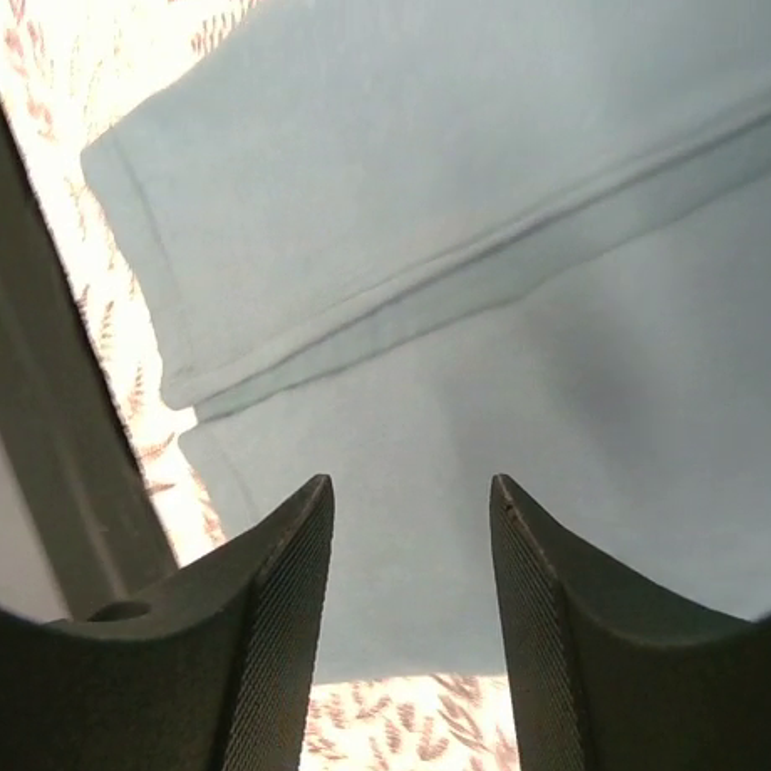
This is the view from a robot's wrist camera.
the cloth at 634,247 separation from fingertips: 0.094 metres.
